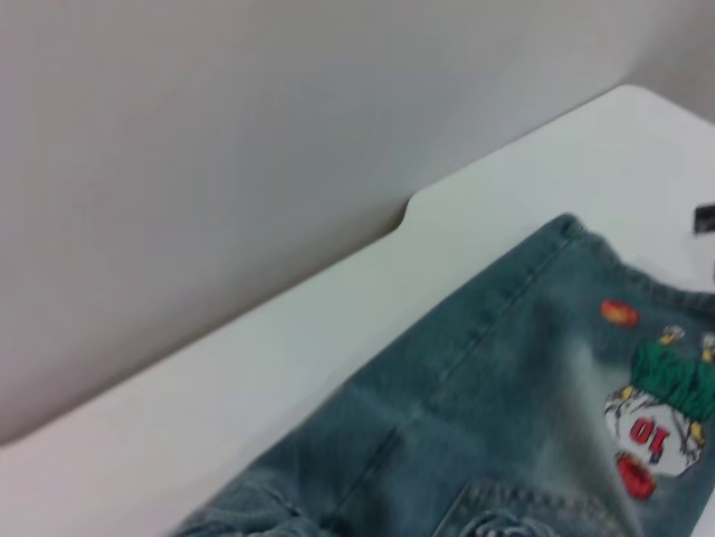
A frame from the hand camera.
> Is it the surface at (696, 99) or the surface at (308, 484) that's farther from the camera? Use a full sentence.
Of the surface at (696, 99) and the surface at (308, 484), the one farther from the camera is the surface at (696, 99).
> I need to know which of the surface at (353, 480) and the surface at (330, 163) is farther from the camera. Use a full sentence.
For the surface at (353, 480) versus the surface at (330, 163), the deeper object is the surface at (330, 163).
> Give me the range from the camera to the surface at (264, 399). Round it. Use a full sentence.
From the lens, the surface at (264, 399) is about 41 cm away.
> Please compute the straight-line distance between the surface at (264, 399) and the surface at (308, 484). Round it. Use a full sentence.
Between the surface at (264, 399) and the surface at (308, 484), the distance is 6 cm.
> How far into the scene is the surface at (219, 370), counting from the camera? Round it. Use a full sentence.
The camera sees the surface at (219, 370) at a depth of 42 cm.
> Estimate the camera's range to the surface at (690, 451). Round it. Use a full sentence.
The surface at (690, 451) is at a depth of 42 cm.
